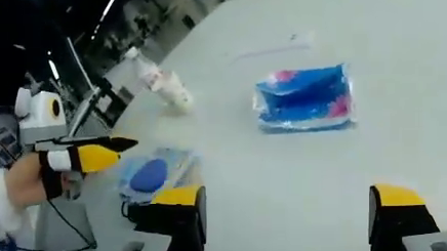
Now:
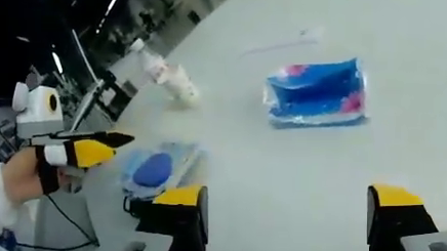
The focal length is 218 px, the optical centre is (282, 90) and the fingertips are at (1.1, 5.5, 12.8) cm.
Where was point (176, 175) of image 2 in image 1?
[171, 180]
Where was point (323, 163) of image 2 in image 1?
[312, 167]
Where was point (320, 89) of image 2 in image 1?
[308, 94]
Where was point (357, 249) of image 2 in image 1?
[351, 250]
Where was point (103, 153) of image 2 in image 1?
[106, 157]
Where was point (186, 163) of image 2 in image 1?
[180, 169]
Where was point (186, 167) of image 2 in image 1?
[180, 172]
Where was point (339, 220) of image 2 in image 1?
[332, 223]
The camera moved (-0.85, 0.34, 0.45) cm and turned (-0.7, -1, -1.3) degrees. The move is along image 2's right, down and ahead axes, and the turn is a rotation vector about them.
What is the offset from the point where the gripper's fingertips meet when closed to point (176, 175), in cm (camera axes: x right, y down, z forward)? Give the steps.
Same point in image 1: (171, 180)
Lens distortion: too large to triangulate
Estimated depth ≈ 26.6 cm
Right of the camera ≈ -15.2 cm
Down from the camera ≈ 12.1 cm
From the fingertips = (right, down, depth) - fingertips = (-15.2, 12.1, 26.6) - (1.1, 5.5, 12.8) = (-16.3, 6.6, 13.8) cm
Between the fingers? no
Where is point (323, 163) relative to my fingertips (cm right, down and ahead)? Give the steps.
Same point in image 1: (312, 167)
Lens distortion: small
Without the rotation = (312, 167) rotated by (0.7, 1, 1.3) degrees = (314, 165)
Parallax in x = 314 - 323 = -9 px, too small to triangulate
Estimated depth ≈ 21.9 cm
Right of the camera ≈ 4.3 cm
Down from the camera ≈ 7.7 cm
From the fingertips = (right, down, depth) - fingertips = (4.3, 7.7, 21.9) - (1.1, 5.5, 12.8) = (3.2, 2.2, 9.1) cm
Between the fingers? no
